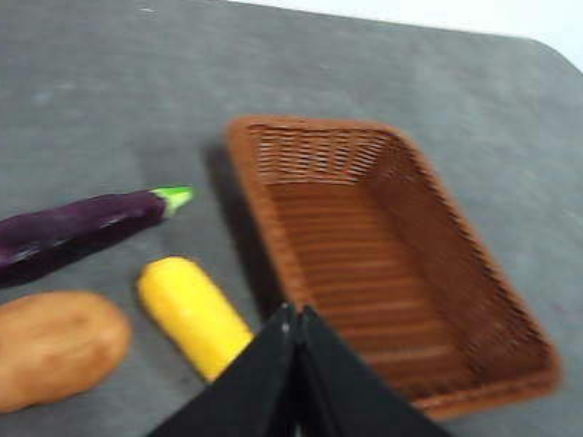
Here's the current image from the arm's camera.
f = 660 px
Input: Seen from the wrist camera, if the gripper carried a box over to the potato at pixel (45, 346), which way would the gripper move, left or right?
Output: left
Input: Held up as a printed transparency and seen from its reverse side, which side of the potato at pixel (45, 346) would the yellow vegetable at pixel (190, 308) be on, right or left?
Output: left
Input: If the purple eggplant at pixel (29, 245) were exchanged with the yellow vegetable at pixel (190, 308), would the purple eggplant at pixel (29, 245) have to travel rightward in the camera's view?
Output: yes
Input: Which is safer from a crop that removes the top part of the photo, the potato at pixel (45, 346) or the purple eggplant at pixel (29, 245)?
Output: the potato
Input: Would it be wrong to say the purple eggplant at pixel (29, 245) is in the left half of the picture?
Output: no
